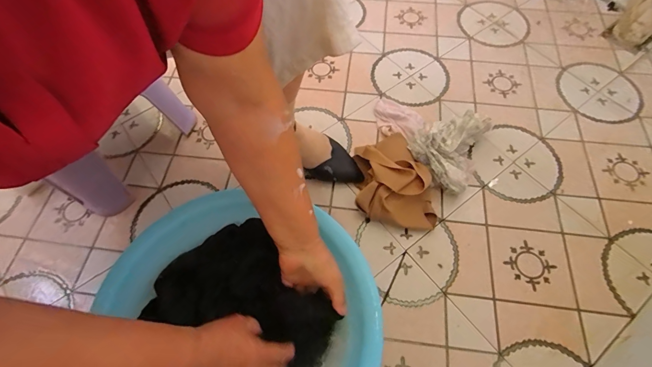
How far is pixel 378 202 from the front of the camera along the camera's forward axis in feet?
1.94

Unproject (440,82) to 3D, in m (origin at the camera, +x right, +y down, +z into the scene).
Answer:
(0.265, -0.235, 0.778)

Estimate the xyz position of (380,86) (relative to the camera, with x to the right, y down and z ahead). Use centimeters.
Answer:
(12.5, -22.3, 77.0)

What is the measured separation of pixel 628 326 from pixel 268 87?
0.64 m

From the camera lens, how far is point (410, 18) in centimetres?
87.8

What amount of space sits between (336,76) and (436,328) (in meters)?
0.57

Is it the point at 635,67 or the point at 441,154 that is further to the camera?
the point at 635,67

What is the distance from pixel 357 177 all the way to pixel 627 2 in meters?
0.83

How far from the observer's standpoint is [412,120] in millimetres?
701

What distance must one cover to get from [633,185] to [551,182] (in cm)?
14.7

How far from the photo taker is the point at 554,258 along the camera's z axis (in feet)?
1.89

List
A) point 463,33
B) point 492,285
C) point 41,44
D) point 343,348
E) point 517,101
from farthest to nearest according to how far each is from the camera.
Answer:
1. point 463,33
2. point 517,101
3. point 492,285
4. point 343,348
5. point 41,44

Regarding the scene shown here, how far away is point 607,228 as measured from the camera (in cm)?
59.8

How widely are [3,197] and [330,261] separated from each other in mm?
688

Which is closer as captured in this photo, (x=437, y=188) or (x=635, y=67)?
(x=437, y=188)

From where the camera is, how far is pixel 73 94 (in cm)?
20.6

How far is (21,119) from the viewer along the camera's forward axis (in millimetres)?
195

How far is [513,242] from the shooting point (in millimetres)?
595

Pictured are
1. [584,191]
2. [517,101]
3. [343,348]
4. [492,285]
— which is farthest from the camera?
[517,101]

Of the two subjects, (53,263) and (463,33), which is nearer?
(53,263)

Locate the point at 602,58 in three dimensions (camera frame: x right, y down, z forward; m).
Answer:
(0.649, -0.294, 0.791)

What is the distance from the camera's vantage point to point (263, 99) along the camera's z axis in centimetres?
32.8

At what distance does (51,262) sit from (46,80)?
55.9 cm
